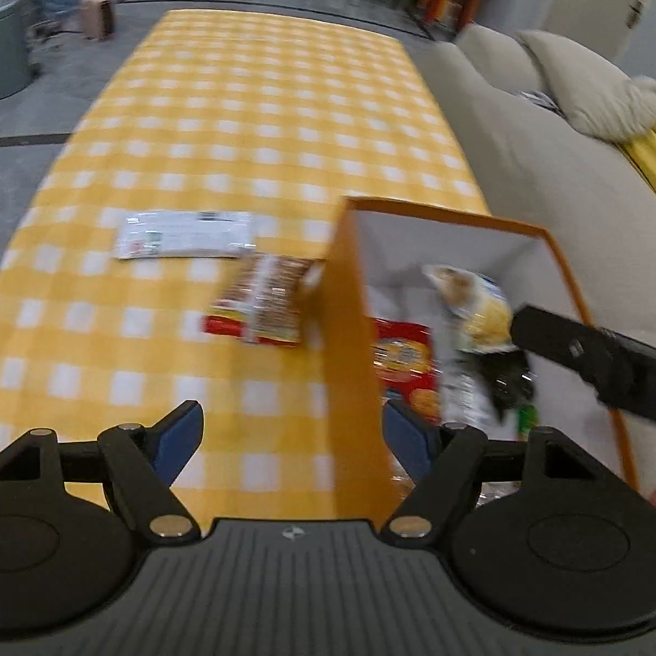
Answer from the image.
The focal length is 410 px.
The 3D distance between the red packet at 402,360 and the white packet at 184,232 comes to 242 millimeters.
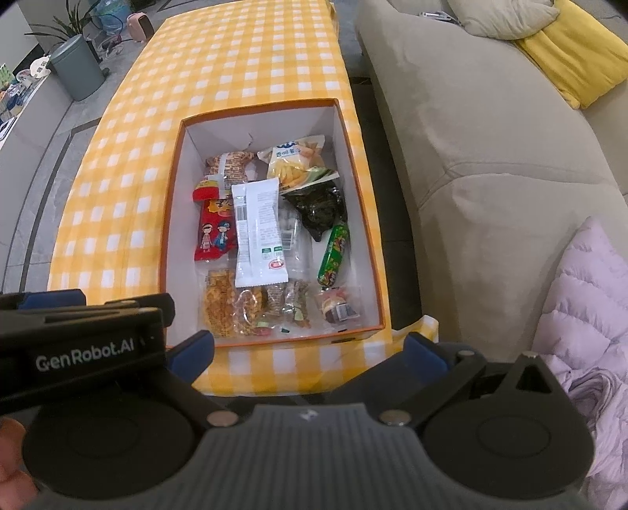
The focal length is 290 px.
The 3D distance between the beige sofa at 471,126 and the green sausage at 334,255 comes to 437 millimeters.
